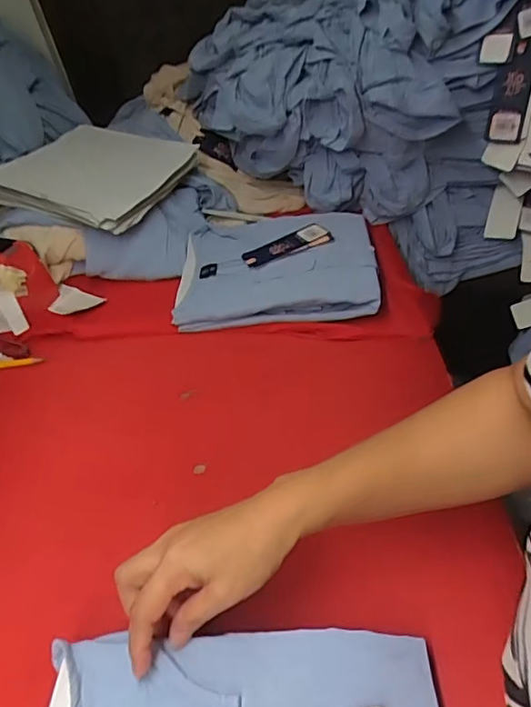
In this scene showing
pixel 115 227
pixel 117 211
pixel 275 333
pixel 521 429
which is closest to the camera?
pixel 521 429

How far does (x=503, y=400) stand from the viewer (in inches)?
14.99

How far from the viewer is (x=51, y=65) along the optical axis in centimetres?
106.1

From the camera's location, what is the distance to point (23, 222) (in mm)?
787

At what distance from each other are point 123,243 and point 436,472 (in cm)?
52.9

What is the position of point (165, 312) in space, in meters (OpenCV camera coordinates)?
(-0.127, -0.052, 0.688)

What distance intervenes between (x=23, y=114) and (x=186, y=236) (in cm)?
42.7

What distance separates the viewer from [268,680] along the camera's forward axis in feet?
1.122

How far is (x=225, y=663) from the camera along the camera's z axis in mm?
349

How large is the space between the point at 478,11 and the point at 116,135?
55.7cm

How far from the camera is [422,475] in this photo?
1.244 feet

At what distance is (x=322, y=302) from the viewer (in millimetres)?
635

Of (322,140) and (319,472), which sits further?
(322,140)

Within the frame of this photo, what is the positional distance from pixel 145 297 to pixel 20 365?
175mm

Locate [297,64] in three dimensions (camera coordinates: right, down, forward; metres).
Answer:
(0.042, -0.376, 0.707)

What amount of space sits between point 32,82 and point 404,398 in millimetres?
890

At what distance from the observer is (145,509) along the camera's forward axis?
19.43 inches

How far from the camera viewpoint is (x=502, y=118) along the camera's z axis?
0.685 m

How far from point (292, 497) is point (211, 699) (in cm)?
13.2

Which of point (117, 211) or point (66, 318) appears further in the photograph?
point (117, 211)

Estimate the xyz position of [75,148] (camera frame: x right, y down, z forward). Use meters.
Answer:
(-0.323, -0.349, 0.924)

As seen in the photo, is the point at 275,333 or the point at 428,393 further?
the point at 275,333

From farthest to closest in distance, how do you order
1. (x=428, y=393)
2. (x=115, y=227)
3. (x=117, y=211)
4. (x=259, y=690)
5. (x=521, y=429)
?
(x=117, y=211), (x=115, y=227), (x=428, y=393), (x=521, y=429), (x=259, y=690)
